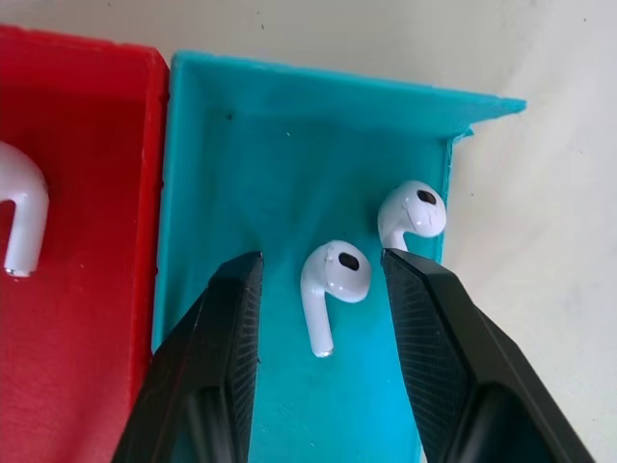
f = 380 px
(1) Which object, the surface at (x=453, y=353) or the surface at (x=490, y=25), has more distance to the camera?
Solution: The surface at (x=490, y=25).
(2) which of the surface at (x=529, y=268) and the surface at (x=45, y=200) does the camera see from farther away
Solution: The surface at (x=529, y=268).
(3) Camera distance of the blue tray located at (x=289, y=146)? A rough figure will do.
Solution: 4 in.
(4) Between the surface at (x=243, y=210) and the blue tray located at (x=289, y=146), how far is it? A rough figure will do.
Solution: 1 in.
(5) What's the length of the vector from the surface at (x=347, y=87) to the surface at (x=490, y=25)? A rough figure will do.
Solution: 3 in.
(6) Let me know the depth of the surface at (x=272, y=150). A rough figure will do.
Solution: 4 in.
